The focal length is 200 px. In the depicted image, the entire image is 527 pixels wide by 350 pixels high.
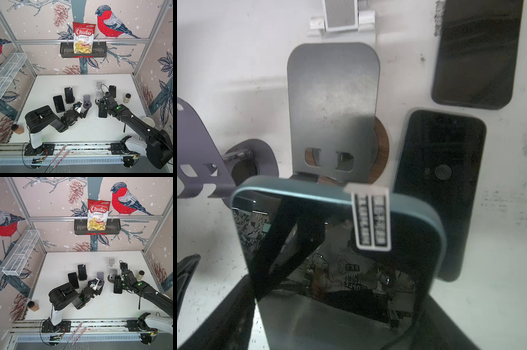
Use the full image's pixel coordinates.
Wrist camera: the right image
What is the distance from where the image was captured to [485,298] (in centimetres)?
19.0

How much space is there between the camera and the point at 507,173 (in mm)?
206

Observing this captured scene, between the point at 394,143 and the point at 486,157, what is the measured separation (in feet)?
0.289

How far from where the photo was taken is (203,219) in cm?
22.7

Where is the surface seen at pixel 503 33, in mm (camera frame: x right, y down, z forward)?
(154, -136, 220)

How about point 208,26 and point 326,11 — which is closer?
point 326,11

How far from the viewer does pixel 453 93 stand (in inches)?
8.59

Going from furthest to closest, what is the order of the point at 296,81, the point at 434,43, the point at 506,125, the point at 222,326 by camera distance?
1. the point at 434,43
2. the point at 506,125
3. the point at 296,81
4. the point at 222,326

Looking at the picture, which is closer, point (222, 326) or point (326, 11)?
point (222, 326)

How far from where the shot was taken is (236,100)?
0.251 metres

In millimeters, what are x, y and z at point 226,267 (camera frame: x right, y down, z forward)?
(-148, 101, 214)

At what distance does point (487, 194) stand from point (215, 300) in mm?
307

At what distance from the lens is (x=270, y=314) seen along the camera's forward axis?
8.8cm

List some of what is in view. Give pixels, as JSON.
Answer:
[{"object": "phone", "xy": [408, 273]}]

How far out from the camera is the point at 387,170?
218 millimetres

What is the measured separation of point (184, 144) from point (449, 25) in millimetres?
291

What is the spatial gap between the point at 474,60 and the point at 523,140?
8.9cm

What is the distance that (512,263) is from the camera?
193mm
